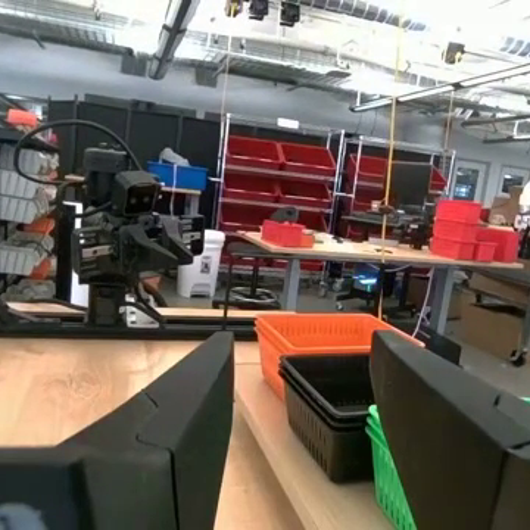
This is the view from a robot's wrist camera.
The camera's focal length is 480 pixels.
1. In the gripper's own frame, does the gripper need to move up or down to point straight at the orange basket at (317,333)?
Down
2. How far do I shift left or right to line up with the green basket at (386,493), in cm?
Right by 7.8 centimeters
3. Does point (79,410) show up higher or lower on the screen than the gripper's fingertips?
Lower
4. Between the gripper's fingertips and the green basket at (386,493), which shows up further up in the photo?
The gripper's fingertips
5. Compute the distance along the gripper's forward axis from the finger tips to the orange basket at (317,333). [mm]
Approximately 393 millimeters
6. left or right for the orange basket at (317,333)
Right
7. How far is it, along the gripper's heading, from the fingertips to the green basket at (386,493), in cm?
Approximately 15.2 centimeters
